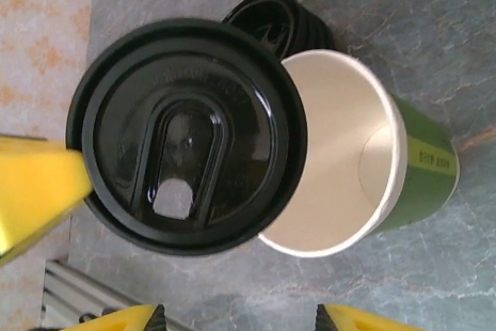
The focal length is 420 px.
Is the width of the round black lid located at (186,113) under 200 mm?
Yep

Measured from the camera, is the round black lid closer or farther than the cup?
Closer

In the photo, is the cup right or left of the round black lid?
Right

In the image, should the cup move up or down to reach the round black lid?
Up

